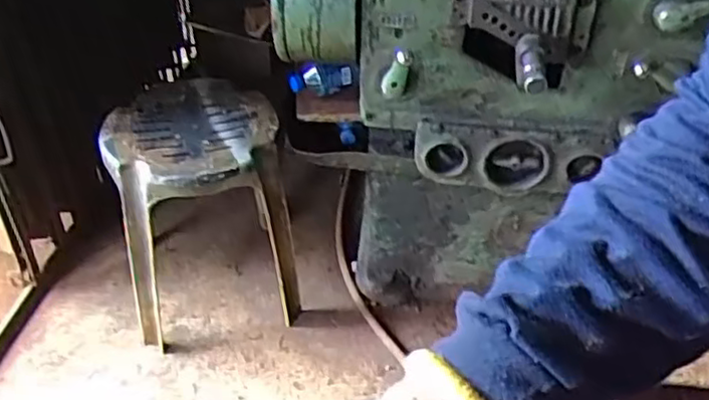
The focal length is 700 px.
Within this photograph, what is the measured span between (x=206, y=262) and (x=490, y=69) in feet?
2.68

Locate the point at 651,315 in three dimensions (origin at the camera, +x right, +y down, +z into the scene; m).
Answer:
(0.119, 0.046, 0.282)

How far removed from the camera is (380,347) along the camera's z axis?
4.772ft

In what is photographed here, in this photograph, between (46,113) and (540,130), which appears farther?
(46,113)

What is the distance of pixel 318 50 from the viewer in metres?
1.13

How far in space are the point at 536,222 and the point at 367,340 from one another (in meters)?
0.43

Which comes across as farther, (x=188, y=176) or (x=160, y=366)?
(x=160, y=366)

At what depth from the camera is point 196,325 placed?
1.51 m

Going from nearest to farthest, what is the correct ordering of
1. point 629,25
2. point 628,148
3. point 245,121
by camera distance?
point 628,148 < point 629,25 < point 245,121

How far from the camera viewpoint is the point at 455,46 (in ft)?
3.61

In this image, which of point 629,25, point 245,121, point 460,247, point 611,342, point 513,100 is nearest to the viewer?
point 611,342

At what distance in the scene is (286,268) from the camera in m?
1.48

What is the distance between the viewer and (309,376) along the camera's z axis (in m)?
1.40

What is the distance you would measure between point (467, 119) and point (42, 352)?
99.4 cm

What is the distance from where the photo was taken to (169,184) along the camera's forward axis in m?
1.20

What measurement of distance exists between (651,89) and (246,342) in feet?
2.99

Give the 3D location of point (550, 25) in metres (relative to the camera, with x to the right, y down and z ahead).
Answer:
(0.286, -0.254, 1.027)

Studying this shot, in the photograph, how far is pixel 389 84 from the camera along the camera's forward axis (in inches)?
43.34

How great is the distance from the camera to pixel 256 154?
124.8cm

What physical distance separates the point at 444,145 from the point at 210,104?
1.553 feet

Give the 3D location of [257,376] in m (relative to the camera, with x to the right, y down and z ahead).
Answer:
(-0.194, 0.353, 1.411)

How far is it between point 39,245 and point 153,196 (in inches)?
24.28

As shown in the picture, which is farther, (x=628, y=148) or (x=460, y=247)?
(x=460, y=247)
